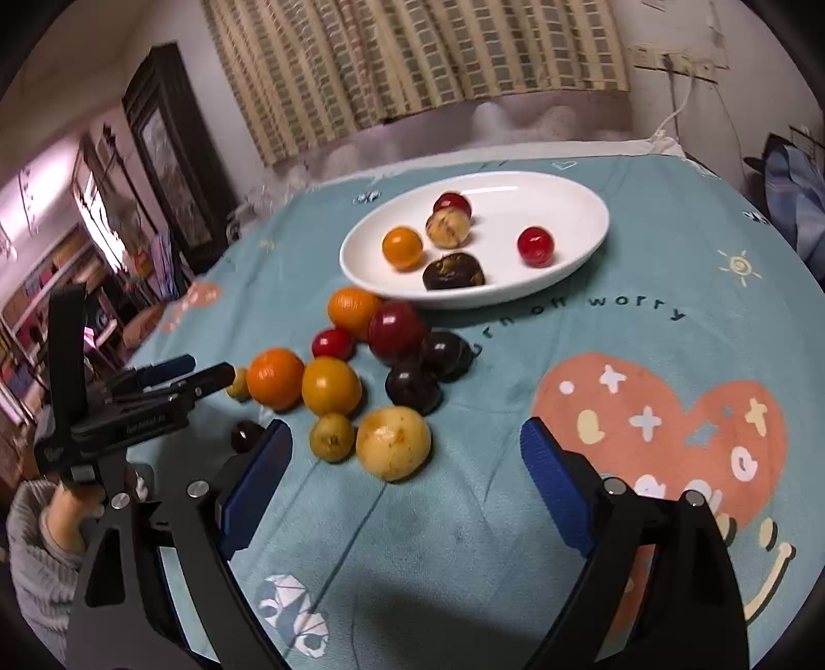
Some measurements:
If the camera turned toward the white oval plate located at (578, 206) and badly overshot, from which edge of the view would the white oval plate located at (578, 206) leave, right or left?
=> Left.
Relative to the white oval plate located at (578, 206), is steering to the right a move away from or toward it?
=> Toward.
